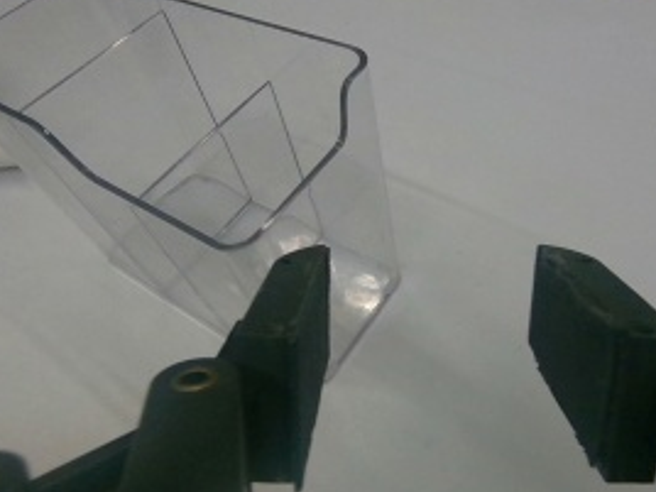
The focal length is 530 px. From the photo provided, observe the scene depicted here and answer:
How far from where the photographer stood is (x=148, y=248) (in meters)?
0.168

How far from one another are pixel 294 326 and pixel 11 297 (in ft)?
0.726

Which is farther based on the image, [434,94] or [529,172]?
[434,94]

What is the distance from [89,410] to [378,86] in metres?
0.203

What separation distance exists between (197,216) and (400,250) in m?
0.097

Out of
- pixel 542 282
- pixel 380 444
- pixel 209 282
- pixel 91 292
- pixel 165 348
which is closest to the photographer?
pixel 542 282

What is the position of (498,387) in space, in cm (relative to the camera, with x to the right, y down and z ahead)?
(5.8, 4.9, 17.6)

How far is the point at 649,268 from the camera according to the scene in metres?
0.189

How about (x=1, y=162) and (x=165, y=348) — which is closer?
(x=165, y=348)

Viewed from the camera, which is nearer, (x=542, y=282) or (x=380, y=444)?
(x=542, y=282)

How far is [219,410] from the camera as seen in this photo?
0.212 feet

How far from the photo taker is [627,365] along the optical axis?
67 mm

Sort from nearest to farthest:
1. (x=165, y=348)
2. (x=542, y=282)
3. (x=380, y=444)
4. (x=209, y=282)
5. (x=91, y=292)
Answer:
(x=542, y=282), (x=209, y=282), (x=380, y=444), (x=165, y=348), (x=91, y=292)

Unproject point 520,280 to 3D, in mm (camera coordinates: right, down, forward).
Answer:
(74, 13, 198)

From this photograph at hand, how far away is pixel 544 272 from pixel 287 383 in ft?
0.163

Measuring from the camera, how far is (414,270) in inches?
8.33

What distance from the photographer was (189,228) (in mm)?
128

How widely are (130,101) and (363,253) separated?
0.104 m

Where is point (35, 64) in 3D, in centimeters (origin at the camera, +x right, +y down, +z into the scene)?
(-9.6, -6.0, 18.7)

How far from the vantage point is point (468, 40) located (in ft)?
0.974

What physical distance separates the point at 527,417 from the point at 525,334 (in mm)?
31

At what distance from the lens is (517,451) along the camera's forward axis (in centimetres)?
16.2

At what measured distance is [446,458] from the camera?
6.54 inches
